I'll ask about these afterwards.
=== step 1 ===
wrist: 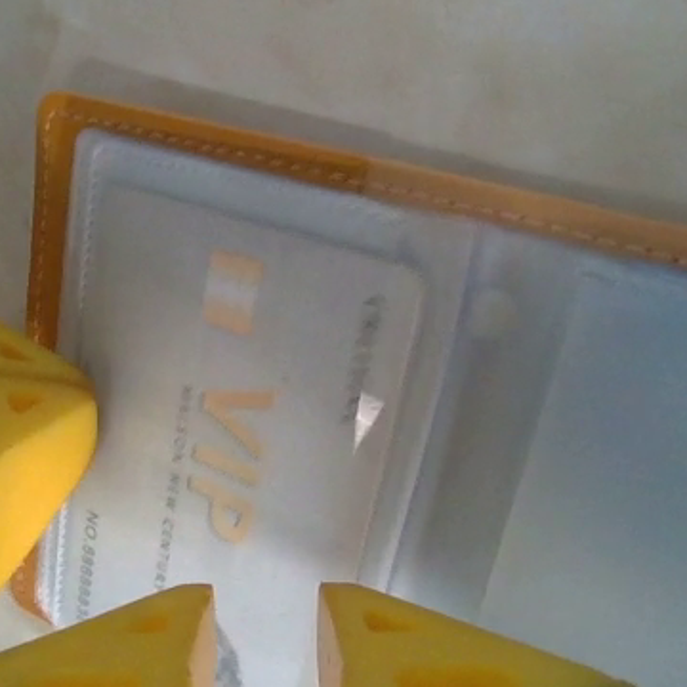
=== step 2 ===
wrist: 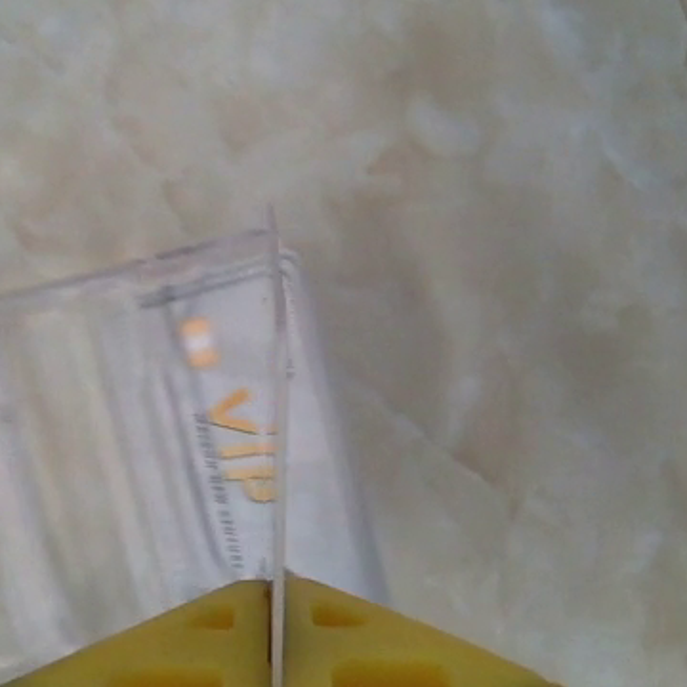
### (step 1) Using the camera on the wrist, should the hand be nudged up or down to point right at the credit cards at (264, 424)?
Aiming the end effector at the credit cards at (264, 424) requires, in the camera image, a move up.

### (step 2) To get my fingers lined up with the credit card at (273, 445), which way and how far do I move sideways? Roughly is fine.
The lateral shift required before the jaws line up with the credit card at (273, 445) is 2 mm to the right.

